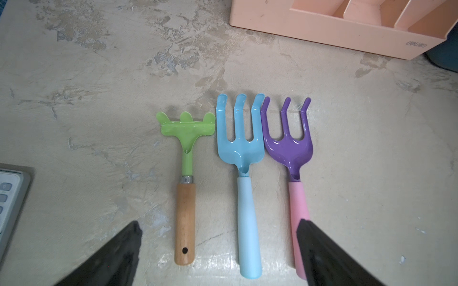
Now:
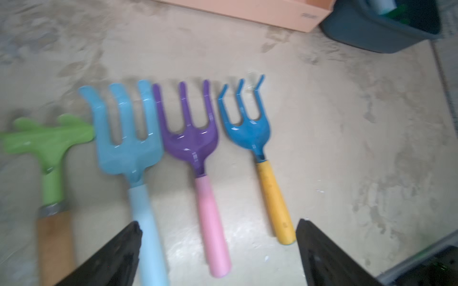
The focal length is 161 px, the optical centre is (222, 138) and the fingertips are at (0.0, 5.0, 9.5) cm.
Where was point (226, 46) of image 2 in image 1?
[321, 70]
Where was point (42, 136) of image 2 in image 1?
[184, 126]
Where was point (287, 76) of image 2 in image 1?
[382, 101]
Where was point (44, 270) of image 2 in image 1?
[180, 223]
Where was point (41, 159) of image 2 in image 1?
[181, 142]
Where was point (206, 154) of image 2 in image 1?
[300, 163]
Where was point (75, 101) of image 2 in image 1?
[204, 104]
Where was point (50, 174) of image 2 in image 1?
[188, 154]
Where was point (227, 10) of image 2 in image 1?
[327, 39]
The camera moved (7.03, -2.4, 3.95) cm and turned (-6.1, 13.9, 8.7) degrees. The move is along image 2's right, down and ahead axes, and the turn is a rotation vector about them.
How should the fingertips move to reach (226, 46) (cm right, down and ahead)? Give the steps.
Match in image 1: (321, 70)
Lens distortion: small
Corrected for the turn = (321, 70) rotated by (6.1, -13.9, -8.7) degrees = (266, 46)
Parallax in x = 266 - 226 = 40 px
Pixels from centre = 266 - 222 = 44 px
Depth = (focal length × move right - pixels from centre × move ahead) / parallax = (161 × 7.03 - 44 × 3.95) / 40 = (1131.83 - 173.8) / 40 = 958.03 / 40 = 24.0 cm
Right of the camera ≈ 0.7 cm
Down from the camera ≈ -13.0 cm
Offset = (right, down, depth) - fingertips = (0.7, -13.0, 24.0) - (0.0, 5.0, 9.5) = (0.7, -18.0, 14.5) cm
Between the fingers? no
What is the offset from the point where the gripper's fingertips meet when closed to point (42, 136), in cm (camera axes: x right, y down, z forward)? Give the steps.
Match in image 1: (184, 126)
Lens distortion: small
Corrected for the turn = (184, 126) rotated by (6.1, -13.9, -8.7) degrees = (136, 116)
Parallax in x = 136 - 42 = 94 px
Pixels from centre = 136 - 222 = -86 px
Depth = (focal length × move right - pixels from centre × move ahead) / parallax = (161 × 7.03 - (-86) × 3.95) / 94 = (1131.83 - (-339.7)) / 94 = 1471.53 / 94 = 15.7 cm
Right of the camera = (x - centre x) × depth / focal length = (42 - 222) × 15.7 / 161 = -17.6 cm
Down from the camera = (y - centre y) × depth / focal length = (136 - 138) × 15.7 / 161 = -0.2 cm
Offset = (right, down, depth) - fingertips = (-17.6, -0.2, 15.7) - (0.0, 5.0, 9.5) = (-17.6, -5.2, 6.2) cm
Between the fingers? no
